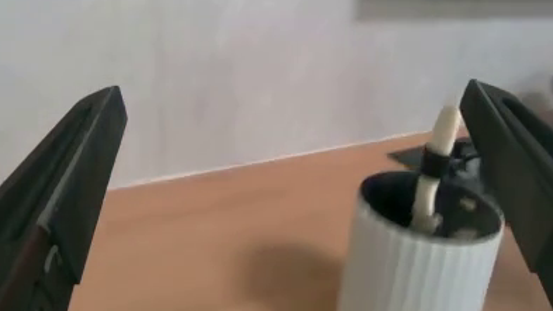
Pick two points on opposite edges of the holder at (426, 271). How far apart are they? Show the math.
Physical span ≈ 13.5 cm
Opposite edges: (348, 257), (487, 282)
Span in the image = √((487 - 348)² + (282 - 257)²) = 141 px
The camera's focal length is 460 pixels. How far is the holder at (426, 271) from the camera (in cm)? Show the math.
Depth = focal length × physical span / span in the image = 460 × 13.5 / 141 = 44.0 cm
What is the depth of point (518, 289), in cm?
67.5
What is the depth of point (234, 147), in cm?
96.2
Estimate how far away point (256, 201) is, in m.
0.828
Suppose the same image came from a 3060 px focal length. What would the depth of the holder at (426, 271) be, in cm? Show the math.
Depth = focal length × physical span / span in the image = 3060 × 13.5 / 141 = 293.0 cm
